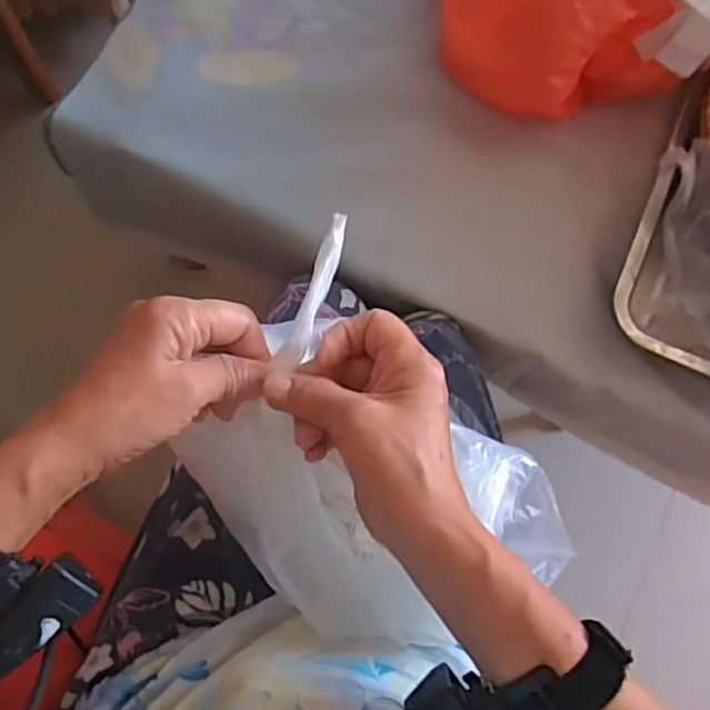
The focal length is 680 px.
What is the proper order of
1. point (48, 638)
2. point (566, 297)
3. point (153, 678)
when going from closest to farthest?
point (48, 638), point (153, 678), point (566, 297)

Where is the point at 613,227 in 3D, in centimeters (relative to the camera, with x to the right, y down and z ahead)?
(22.6, -11.2, 62.6)

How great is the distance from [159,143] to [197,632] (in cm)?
42.1

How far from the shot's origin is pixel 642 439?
0.671 meters

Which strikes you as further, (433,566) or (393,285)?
(393,285)

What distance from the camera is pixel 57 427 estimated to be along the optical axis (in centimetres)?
30.4

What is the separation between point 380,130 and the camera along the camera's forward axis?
64.8 cm

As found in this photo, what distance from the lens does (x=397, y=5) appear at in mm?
678

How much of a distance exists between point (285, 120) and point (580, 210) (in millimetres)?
283

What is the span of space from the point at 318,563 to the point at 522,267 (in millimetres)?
353

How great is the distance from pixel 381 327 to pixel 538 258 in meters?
0.316

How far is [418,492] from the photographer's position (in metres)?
0.312

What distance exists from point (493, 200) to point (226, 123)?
0.845 ft

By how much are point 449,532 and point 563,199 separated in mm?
419

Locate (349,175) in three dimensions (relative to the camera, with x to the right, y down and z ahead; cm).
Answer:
(-0.7, -16.8, 64.4)

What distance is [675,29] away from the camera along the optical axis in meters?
0.581

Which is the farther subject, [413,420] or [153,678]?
[153,678]

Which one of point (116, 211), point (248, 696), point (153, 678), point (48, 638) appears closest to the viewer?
point (48, 638)

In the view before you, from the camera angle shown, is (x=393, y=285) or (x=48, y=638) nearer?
(x=48, y=638)

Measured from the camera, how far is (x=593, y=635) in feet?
1.024

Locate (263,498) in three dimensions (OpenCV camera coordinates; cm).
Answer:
(-5.3, 8.2, 38.3)

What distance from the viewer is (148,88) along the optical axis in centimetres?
62.0

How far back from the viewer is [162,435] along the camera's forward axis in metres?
0.324
